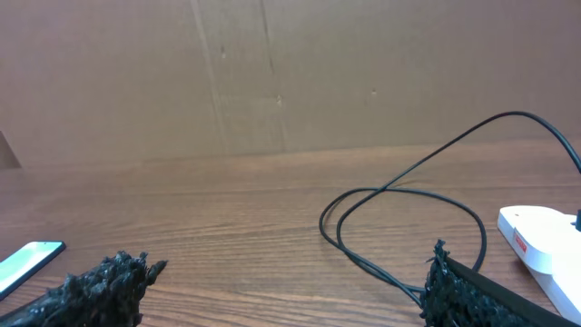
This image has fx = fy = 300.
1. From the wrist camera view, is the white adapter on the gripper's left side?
no
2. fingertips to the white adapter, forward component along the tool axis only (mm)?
Still 149 mm.
